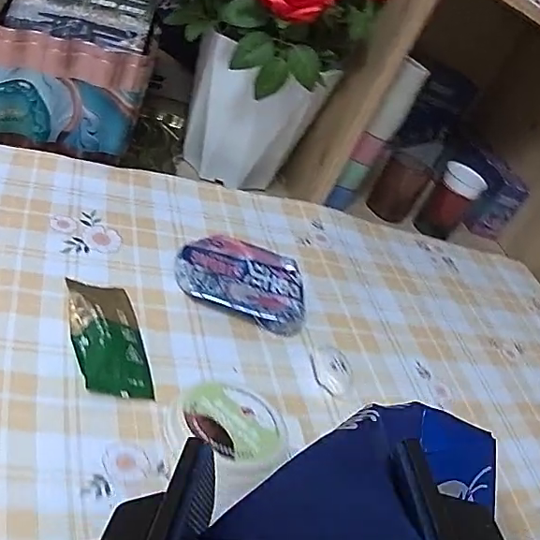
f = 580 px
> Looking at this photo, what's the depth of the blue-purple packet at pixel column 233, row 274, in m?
0.513 m.
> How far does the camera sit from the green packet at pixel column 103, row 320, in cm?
40.9 cm.
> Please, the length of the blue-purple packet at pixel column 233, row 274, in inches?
4.7 in.
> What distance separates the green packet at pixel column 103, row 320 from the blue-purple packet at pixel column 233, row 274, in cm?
14.1 cm.
